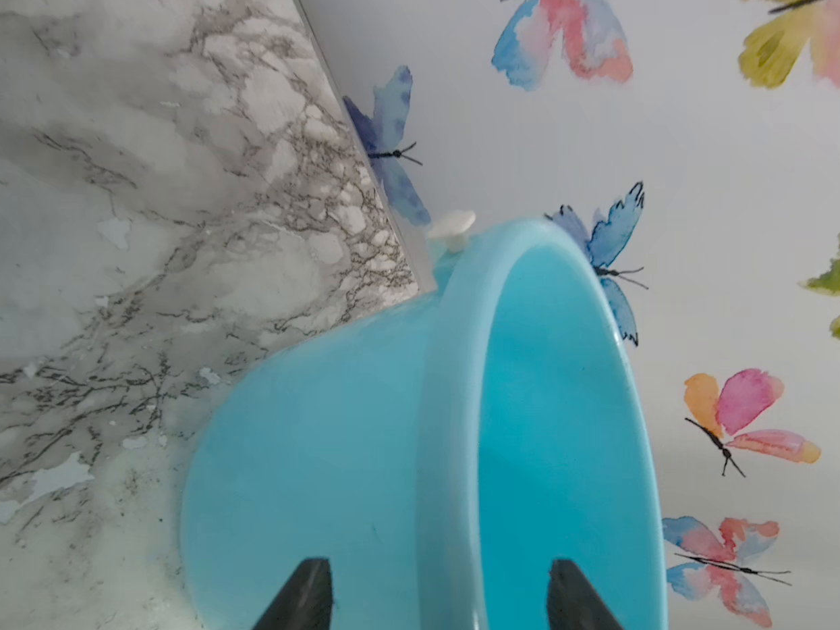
[INFO] forward TCP travel left to the blue bucket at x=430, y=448: 20 millimetres
[INFO] TCP aim correction toward the blue bucket: 1 millimetre to the left, then 15 millimetres up
